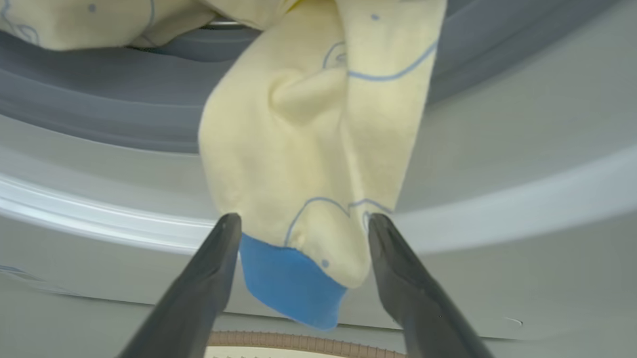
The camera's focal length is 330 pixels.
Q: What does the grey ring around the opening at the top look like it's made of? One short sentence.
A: It looks like flexible rubber, like a washer door seal.
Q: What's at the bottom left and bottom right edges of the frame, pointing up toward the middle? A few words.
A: two dark gripper fingers
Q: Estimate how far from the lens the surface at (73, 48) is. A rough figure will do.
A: 127 mm
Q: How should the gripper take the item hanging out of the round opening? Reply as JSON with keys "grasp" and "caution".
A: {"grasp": "pinch the hanging lower part between both fingers and pull it gently outward", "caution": "the rest is still inside the opening, so pull slowly in case it snags"}
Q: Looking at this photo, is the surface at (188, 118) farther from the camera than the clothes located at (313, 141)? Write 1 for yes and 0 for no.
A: 1
